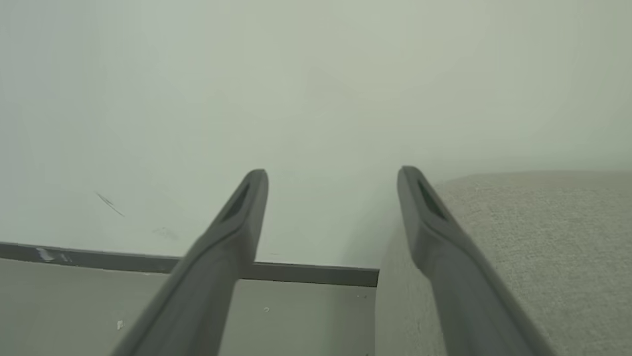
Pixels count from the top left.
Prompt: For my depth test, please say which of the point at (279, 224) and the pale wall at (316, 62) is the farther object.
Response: the point at (279, 224)

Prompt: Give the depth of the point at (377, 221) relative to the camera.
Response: 47.2 cm

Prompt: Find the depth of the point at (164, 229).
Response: 46.7 cm

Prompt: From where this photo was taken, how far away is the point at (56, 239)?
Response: 47.2 cm

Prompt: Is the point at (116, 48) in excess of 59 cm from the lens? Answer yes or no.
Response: no

